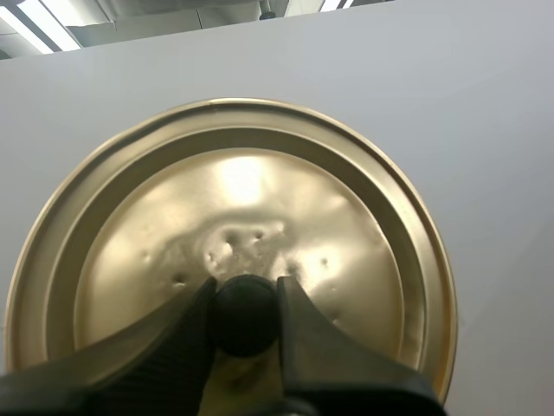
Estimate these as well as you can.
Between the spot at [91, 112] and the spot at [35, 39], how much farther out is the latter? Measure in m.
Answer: 1.754 metres
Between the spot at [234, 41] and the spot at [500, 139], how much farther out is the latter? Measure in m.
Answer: 0.138 metres
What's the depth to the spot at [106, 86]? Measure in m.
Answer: 0.314 metres
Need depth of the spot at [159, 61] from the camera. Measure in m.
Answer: 0.323 metres
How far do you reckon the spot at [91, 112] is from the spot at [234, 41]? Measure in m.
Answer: 0.153 metres
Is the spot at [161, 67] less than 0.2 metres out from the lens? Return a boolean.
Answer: false
